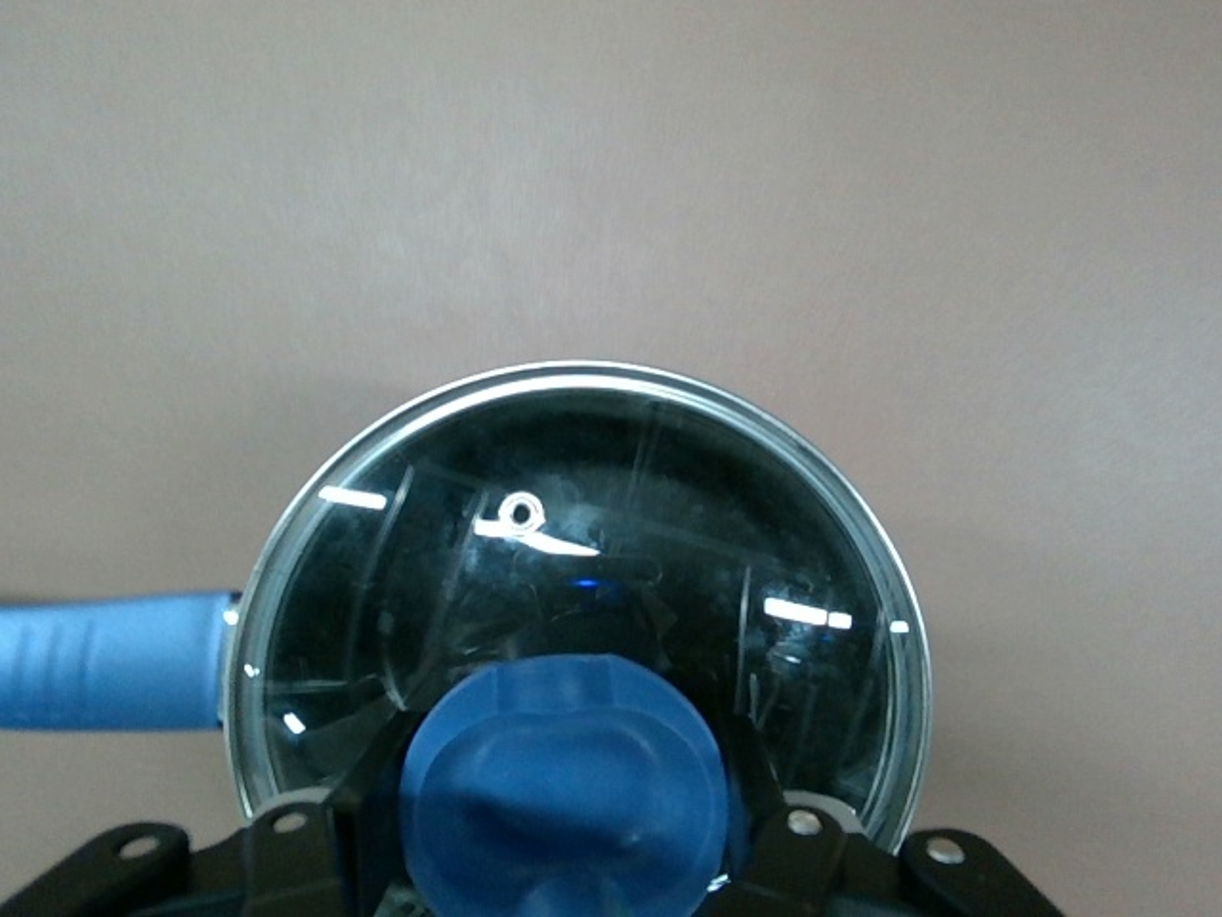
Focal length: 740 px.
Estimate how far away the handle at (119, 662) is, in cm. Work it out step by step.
Physical span ≈ 3.4 cm
Edge pixels: (119, 598), (119, 728)
Span in the image = 728 − 598 = 130 px
Distance from the camera = focal length × physical span / span in the image = 740 × 3.4 / 130 = 19.4 cm
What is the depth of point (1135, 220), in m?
0.275
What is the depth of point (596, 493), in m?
0.170
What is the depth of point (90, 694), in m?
0.189
